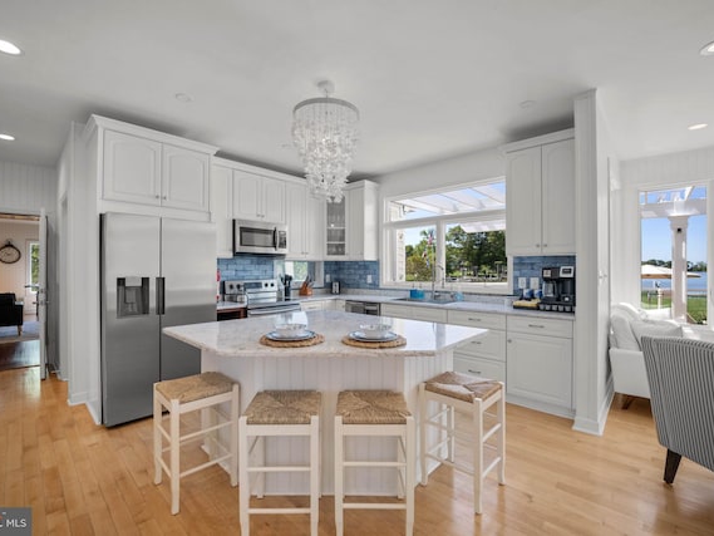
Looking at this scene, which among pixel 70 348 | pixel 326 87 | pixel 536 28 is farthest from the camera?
pixel 70 348

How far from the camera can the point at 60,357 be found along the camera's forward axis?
4.07 meters

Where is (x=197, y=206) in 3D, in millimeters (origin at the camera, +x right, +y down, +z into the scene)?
(-1565, -603, 3508)

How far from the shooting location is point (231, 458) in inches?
85.3

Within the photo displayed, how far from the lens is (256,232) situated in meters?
4.35

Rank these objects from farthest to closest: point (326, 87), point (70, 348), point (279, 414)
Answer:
1. point (70, 348)
2. point (326, 87)
3. point (279, 414)

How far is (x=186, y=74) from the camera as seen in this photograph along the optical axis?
251 cm

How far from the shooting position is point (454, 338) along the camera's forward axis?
82.6 inches

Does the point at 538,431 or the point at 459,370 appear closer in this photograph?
the point at 538,431

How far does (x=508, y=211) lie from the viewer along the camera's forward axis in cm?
377

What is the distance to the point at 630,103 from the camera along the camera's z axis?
3037mm

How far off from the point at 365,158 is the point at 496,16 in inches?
102

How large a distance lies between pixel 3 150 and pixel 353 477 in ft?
16.5

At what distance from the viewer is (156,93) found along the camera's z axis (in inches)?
108

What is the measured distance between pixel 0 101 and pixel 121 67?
1321mm

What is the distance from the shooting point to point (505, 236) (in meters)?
4.03

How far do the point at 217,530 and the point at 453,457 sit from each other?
147 cm

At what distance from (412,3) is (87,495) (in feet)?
10.5

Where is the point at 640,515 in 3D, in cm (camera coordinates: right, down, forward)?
(146, 128, 192)

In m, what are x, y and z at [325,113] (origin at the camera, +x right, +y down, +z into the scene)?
(-0.21, -1.02, 2.39)

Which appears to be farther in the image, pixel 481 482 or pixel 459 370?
pixel 459 370

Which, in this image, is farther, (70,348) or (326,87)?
(70,348)

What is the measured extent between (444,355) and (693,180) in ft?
13.0
